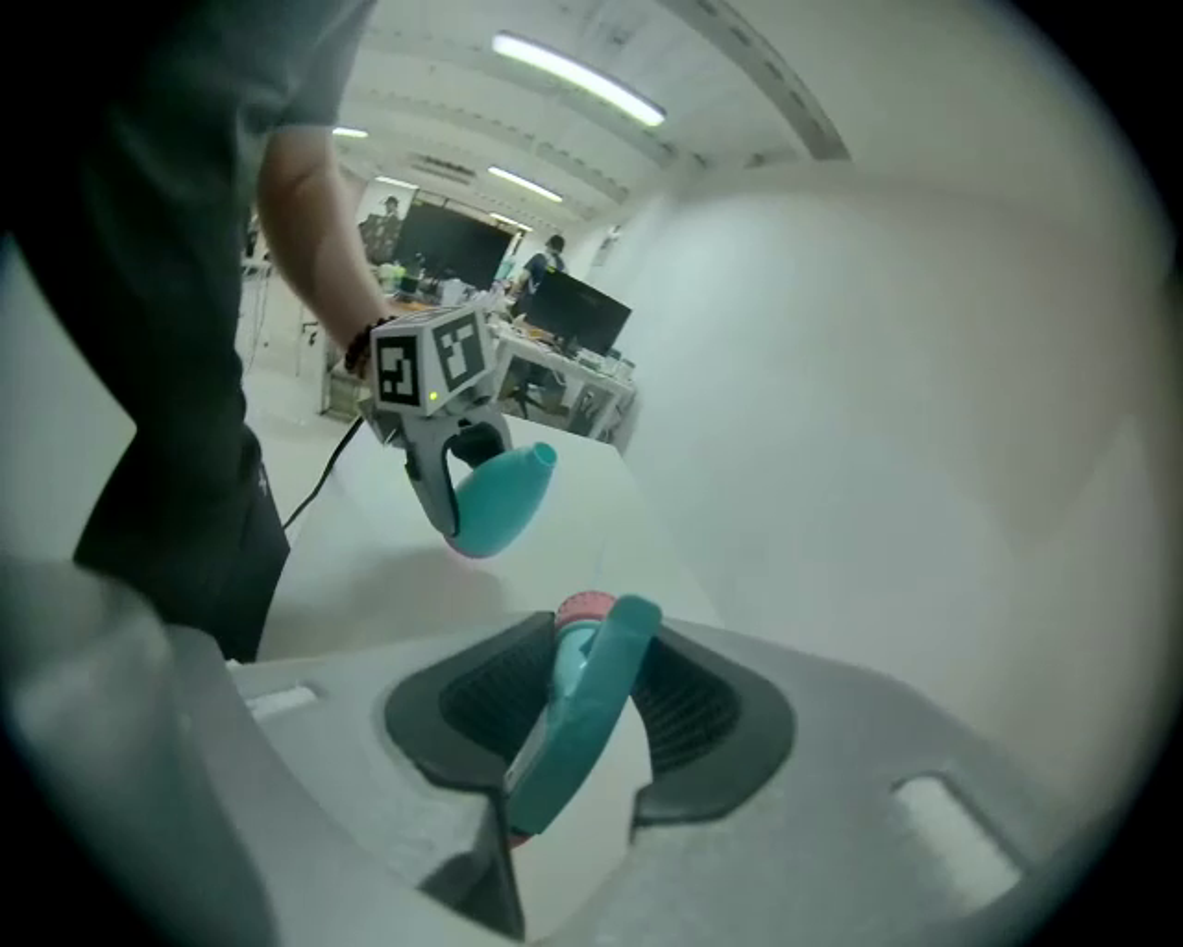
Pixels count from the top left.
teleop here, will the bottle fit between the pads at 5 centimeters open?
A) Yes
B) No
B) No
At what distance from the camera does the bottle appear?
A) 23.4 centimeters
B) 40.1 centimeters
A) 23.4 centimeters
